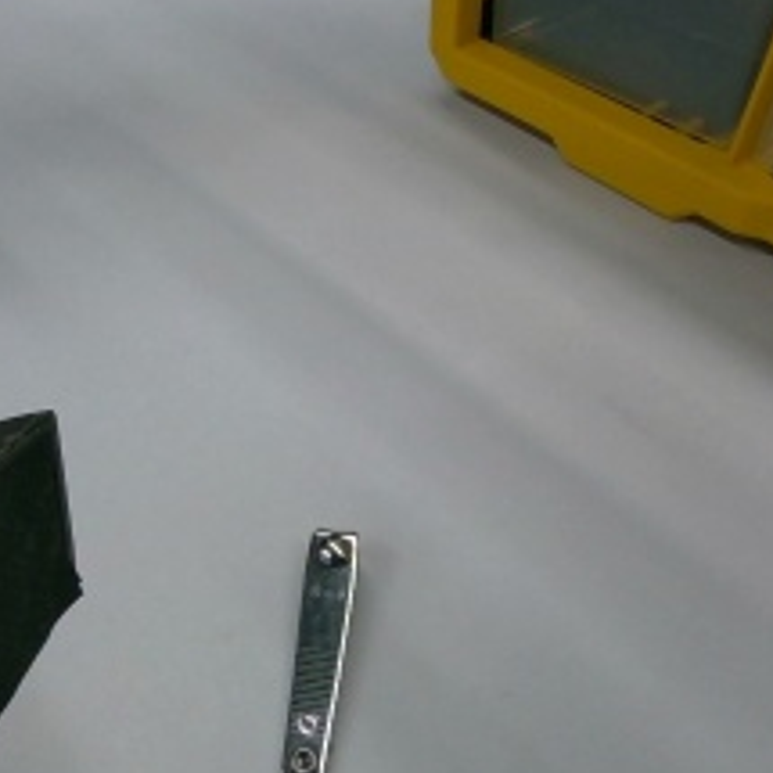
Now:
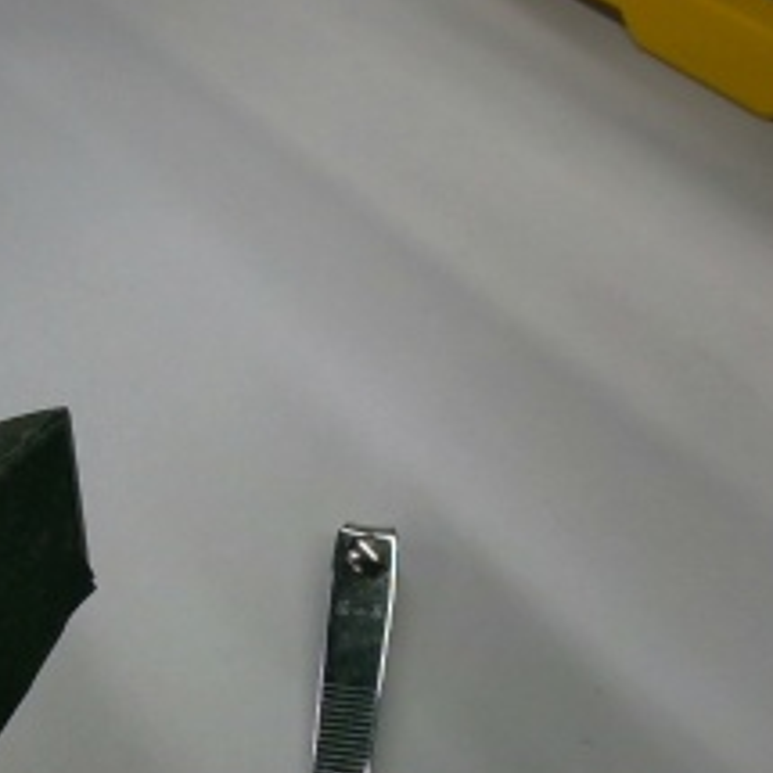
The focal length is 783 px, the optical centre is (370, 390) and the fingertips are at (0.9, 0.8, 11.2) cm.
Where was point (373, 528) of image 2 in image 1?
[339, 531]
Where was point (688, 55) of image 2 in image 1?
[606, 171]
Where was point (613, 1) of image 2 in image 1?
[546, 130]
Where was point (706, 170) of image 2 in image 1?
[619, 261]
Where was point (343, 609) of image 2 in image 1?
[315, 592]
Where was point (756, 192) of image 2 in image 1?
[659, 277]
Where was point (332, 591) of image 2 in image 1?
[304, 582]
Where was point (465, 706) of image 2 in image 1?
[410, 670]
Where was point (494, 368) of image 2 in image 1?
[441, 414]
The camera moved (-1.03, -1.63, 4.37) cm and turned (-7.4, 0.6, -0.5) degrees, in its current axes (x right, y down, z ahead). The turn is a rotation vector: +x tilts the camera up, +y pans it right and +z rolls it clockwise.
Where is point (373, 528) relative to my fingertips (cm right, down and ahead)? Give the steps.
In image 1: (339, 531)
Lens distortion: small
Corrected for the turn = (339, 531) rotated by (7.4, -0.6, 0.5) degrees = (331, 428)
Shift in y = 428 − 528 = -100 px
Pixels from centre = 428 − 390 = 38 px
Depth = (focal length × move down − pixels from centre × move ahead) / shift = (783 × (-1.63) − 38 × 4.37) / (-100) = (-1276.29 − 166.06) / (-100) = -1442.35 / (-100) = 14.4 cm
Right of the camera = (x − centre x) × depth / focal length = (373 − 370) × 14.4 / 783 = 0.1 cm
Down from the camera = (y − centre y) × depth / focal length = (528 − 390) × 14.4 / 783 = 2.5 cm
Offset = (right, down, depth) − fingertips = (0.1, 2.5, 14.4) − (0.9, 0.8, 11.2) = (-0.8, 1.7, 3.2) cm
Between the fingers? no
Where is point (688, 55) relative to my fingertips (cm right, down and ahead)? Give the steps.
In image 1: (606, 171)
Lens distortion: small
Corrected for the turn = (606, 171) rotated by (7.4, -0.6, 0.5) degrees = (610, 60)
Shift in x = 610 − 688 = -78 px
Pixels from centre = 610 − 370 = 240 px
Depth = (focal length × move right − pixels from centre × move ahead) / shift = (783 × (-1.03) − 240 × 4.37) / (-78) = (-806.49 − 1048.8) / (-78) = -1855.29 / (-78) = 23.8 cm
Right of the camera = (x − centre x) × depth / focal length = (688 − 370) × 23.8 / 783 = 9.7 cm
Down from the camera = (y − centre y) × depth / focal length = (55 − 390) × 23.8 / 783 = -10.2 cm
Offset = (right, down, depth) − fingertips = (9.7, -10.2, 23.8) − (0.9, 0.8, 11.2) = (8.8, -11.0, 12.6) cm
Between the fingers? no
